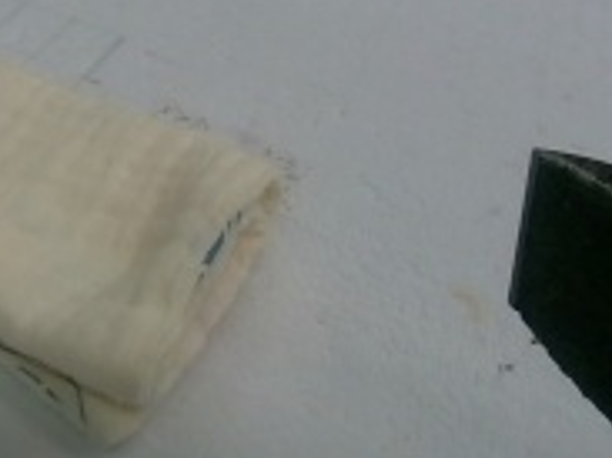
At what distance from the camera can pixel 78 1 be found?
0.24 m

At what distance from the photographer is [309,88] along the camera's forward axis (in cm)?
23.0

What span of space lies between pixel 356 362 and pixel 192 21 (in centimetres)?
13.2

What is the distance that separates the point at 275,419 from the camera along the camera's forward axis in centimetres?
16.0

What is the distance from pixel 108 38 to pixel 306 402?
0.14 meters

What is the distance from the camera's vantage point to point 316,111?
0.735 ft

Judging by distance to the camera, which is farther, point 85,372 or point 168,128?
point 168,128

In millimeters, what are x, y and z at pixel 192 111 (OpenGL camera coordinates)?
(-34, 35, -214)

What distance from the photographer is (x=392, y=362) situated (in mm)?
174

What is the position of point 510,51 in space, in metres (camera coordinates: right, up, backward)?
(0.068, 0.061, -0.262)

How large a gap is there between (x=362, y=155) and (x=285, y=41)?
55 mm

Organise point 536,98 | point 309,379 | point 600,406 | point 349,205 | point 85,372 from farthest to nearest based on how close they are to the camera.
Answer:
1. point 536,98
2. point 349,205
3. point 309,379
4. point 85,372
5. point 600,406

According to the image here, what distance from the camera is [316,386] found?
0.17 meters

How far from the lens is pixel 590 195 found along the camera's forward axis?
9.2cm

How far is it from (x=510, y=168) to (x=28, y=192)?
0.14 m

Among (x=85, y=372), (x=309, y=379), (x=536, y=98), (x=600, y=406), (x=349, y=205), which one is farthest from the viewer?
(x=536, y=98)

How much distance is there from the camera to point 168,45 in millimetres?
232

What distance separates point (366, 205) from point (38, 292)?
9.4cm

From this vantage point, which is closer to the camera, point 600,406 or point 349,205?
point 600,406

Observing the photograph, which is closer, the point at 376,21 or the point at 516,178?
the point at 516,178

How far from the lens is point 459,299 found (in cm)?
19.0

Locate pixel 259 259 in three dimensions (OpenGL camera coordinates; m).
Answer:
(-0.012, -0.007, -0.185)

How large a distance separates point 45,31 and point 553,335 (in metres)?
0.19
